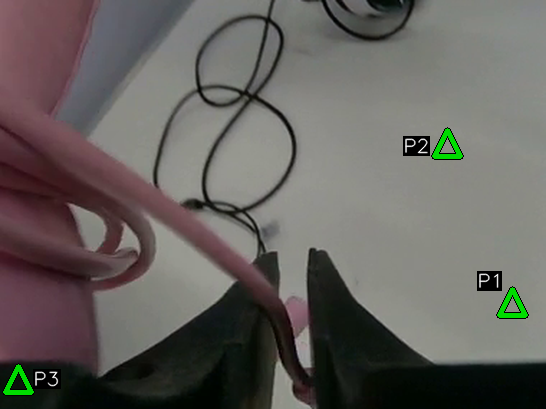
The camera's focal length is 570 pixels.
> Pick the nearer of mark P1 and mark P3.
mark P3
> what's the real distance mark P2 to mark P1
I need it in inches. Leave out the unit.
5.6
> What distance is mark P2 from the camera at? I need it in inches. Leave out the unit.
18.0
